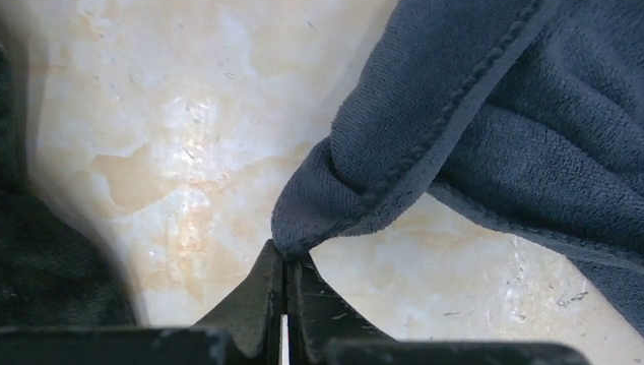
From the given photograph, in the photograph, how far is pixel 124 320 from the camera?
0.196 m

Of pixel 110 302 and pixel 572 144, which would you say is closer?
pixel 572 144

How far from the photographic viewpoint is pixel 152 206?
0.638 feet

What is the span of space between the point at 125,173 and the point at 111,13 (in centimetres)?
6.9

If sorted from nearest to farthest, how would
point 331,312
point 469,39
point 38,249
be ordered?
point 331,312 → point 469,39 → point 38,249

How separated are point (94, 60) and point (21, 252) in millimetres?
88

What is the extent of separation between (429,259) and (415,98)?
0.067m

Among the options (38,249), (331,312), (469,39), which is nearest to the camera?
(331,312)

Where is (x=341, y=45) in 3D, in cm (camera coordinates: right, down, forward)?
(0.7, -5.3, 17.3)

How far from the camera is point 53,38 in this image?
18.8 centimetres

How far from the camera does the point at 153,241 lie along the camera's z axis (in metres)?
0.197

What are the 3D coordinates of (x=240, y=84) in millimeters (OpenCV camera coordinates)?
(-34, -40, 181)

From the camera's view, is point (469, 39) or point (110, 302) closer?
point (469, 39)

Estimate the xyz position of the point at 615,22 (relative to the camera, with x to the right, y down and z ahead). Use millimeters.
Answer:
(98, -53, 155)

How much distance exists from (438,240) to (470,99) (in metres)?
0.060

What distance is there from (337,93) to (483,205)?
0.070m

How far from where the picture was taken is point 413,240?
0.181 m

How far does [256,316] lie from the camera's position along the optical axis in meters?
0.083

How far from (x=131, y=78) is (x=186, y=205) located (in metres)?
0.060

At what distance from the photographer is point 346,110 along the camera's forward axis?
166 millimetres

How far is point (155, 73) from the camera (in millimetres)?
185

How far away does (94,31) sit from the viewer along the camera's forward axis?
0.185 meters

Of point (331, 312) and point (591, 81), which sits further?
point (591, 81)
